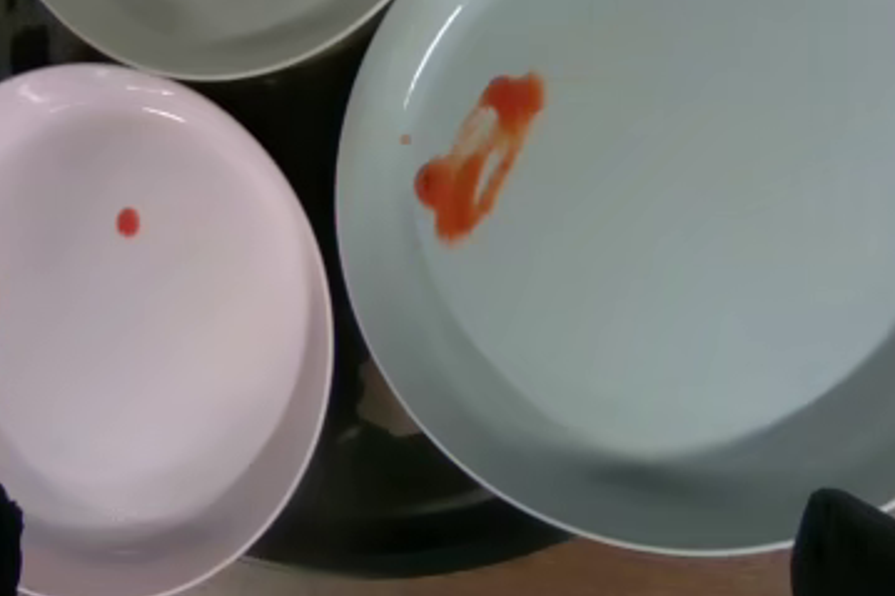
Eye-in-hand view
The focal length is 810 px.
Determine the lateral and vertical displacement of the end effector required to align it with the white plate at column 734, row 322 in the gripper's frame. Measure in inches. right: 3.7 and down: 1.9
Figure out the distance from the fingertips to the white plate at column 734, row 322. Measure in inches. 6.5
